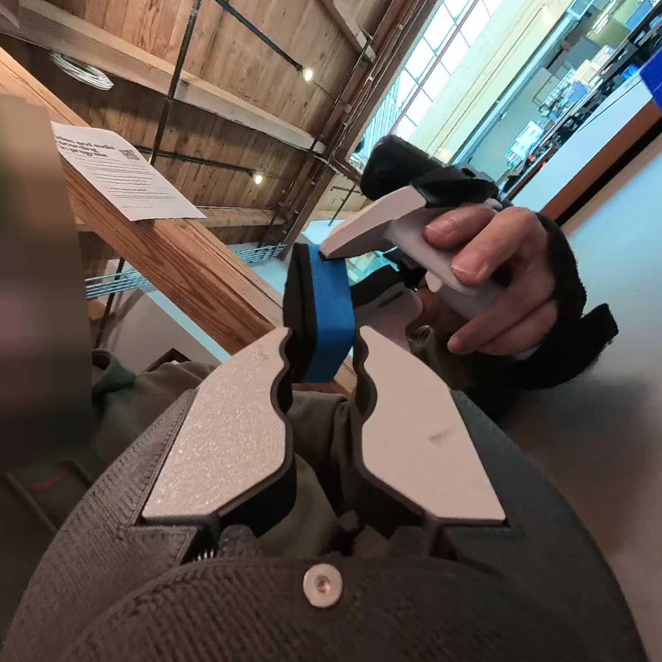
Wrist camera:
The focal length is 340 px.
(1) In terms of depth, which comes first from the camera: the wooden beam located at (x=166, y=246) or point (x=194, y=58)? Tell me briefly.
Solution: the wooden beam located at (x=166, y=246)
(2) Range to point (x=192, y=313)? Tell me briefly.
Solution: Estimated at 94.9 cm.
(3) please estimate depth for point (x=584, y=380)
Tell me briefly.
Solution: It's 23.4 cm away.
